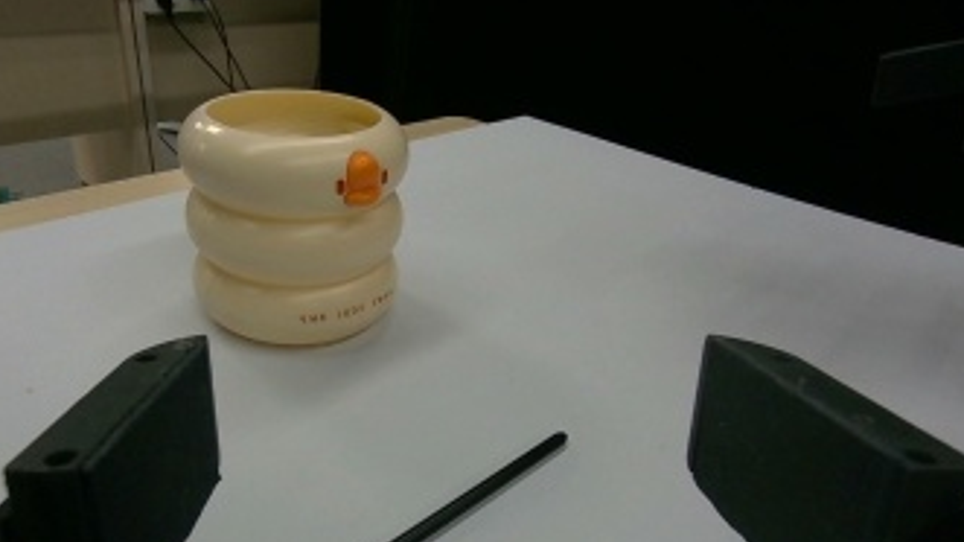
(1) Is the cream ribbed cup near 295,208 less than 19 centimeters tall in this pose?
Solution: yep
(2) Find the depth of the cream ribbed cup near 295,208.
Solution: About 25.4 centimeters.
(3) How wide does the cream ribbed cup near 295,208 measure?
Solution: 9.4 centimeters
